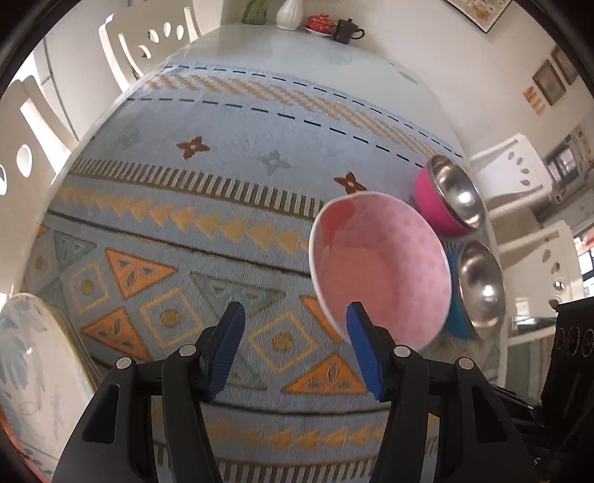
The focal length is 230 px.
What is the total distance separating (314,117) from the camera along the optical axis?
0.307 meters

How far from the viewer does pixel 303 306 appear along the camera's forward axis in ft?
0.648

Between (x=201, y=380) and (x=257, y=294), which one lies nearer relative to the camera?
(x=201, y=380)

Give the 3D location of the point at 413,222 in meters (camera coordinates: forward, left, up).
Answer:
(0.196, -0.114, 0.023)

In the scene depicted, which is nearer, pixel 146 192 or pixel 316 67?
pixel 146 192

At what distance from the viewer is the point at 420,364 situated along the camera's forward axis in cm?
6.6

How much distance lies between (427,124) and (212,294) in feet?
1.872

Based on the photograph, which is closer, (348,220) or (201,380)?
(201,380)

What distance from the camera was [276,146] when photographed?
0.859 ft

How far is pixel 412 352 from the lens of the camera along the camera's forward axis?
2.89 inches

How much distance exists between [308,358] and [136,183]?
249 millimetres

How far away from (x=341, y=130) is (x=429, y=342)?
0.303 m

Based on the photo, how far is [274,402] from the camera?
0.519 feet

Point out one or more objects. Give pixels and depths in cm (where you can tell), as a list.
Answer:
- vase (291, 13)
- pink ceramic bowl (382, 271): 22.9 cm
- dark mug (345, 29)

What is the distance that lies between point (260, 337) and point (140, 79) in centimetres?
48.7

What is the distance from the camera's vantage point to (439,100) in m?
0.744

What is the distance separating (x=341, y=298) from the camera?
206mm

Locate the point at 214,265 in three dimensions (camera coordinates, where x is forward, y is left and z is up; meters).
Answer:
(0.192, 0.070, -0.016)
